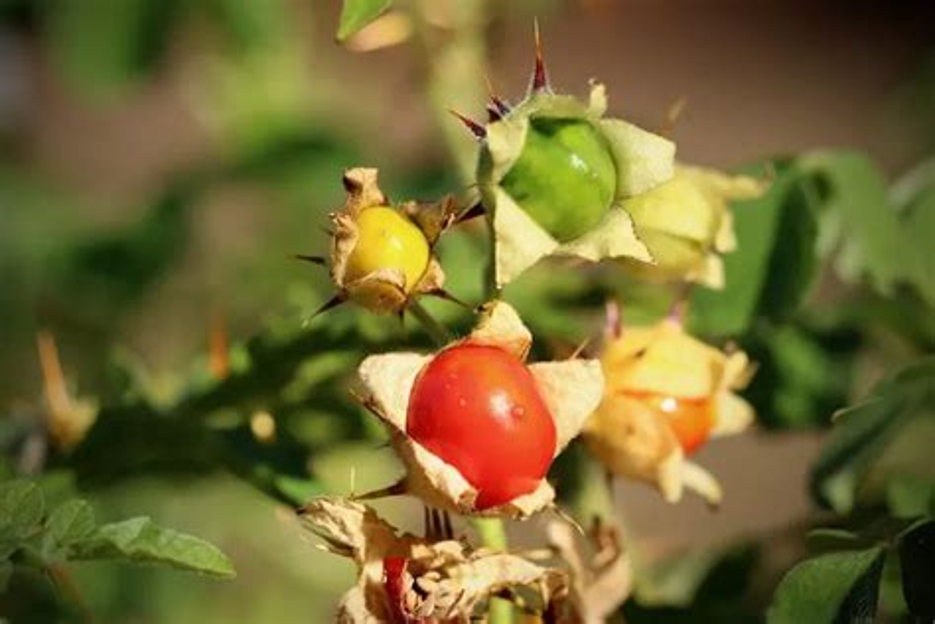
camera to the green leaf at (764, 257) distance pls
Answer:
40.9 centimeters
How wide is the dried papery husk at (431, 468), for grasping purposes?
Answer:
2.4 centimeters
From this vantage point, how far off is the yellow fruit at (387, 245)?
Answer:
32.7 centimeters
What width must the gripper clear to close on the green thorny sepal at (563, 178)?
Answer:
2.2 centimeters
Determine the physical width of the green unripe fruit at (563, 176).
Answer:
1.4 centimeters
Tell me how wide the round fruit at (484, 421) is.
Answer:
1.8 centimeters
